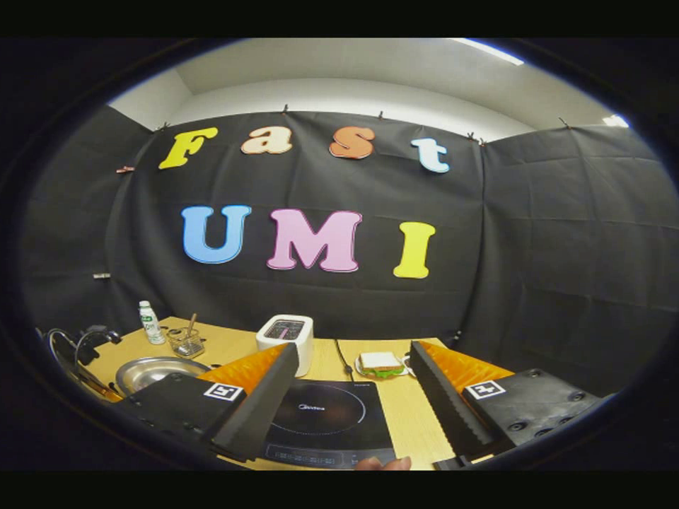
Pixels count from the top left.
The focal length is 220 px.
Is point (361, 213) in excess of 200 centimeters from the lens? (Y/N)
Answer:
N
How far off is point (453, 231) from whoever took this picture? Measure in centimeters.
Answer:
80.6 centimeters
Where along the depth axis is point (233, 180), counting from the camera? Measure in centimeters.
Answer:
77.1 centimeters
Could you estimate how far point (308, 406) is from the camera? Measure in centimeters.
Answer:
30.8 centimeters
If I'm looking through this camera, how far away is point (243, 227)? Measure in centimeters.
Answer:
77.9 centimeters
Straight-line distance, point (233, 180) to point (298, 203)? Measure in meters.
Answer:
0.334 meters
